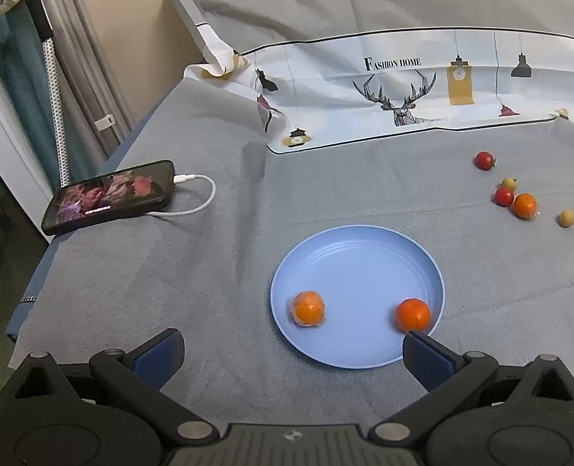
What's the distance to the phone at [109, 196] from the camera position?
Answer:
approximately 0.32 m
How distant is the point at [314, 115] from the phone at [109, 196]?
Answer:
approximately 0.49 m
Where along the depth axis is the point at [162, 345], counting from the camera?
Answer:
approximately 0.12 m
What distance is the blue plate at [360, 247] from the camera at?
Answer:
approximately 0.42 m
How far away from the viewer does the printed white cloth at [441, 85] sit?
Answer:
approximately 0.63 m
